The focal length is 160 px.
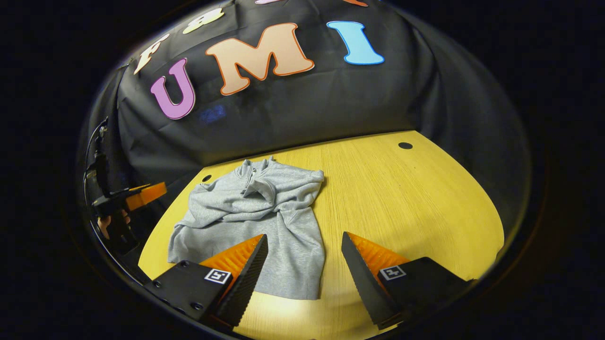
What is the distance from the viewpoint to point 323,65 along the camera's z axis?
425 millimetres

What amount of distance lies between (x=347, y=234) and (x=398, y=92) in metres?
0.655

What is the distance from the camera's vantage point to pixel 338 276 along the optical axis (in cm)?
19.4

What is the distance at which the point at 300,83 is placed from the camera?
0.478 m

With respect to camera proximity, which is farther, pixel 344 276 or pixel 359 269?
pixel 344 276

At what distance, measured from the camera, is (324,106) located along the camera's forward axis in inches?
20.98

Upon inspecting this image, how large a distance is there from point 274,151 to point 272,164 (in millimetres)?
173

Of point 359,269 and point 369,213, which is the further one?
point 369,213

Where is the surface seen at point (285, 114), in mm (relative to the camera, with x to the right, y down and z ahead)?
(-71, -269, 561)

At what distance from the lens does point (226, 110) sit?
532 millimetres

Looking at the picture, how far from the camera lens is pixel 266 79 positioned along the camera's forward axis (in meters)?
0.461

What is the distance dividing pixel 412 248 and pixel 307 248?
0.195m

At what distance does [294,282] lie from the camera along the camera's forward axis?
7.24 inches

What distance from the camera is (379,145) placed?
0.510 meters

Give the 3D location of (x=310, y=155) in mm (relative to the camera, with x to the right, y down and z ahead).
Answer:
(28, -79, 572)

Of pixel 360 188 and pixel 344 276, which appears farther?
pixel 360 188

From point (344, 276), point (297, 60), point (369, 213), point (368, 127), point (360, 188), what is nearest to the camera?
point (344, 276)

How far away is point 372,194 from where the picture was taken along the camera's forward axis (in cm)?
33.4

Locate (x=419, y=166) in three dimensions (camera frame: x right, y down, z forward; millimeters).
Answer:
(344, -25, 354)

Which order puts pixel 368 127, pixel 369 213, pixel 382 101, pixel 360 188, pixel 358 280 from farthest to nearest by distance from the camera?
pixel 368 127 > pixel 382 101 > pixel 360 188 > pixel 369 213 > pixel 358 280

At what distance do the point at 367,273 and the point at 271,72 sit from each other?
0.649m

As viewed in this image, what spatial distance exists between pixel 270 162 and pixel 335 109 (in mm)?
347

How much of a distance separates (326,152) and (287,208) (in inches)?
12.62
